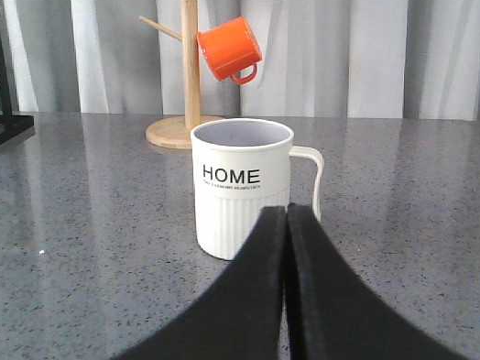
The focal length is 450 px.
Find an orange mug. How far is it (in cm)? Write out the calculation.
Location: (229, 46)
Opposite edges: (208, 63), (257, 43)
Size in pixels = √((257 - 208)² + (63 - 43)²) = 53 px
Real size ≈ 7.1 cm
Distance = focal length · real size / size in pixels = 450 · 7.1 / 53 = 60.3 cm
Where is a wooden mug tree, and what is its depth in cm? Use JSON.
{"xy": [169, 133], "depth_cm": 62.8}
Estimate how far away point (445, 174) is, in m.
0.54
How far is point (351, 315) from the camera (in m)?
0.07
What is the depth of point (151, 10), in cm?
75.0
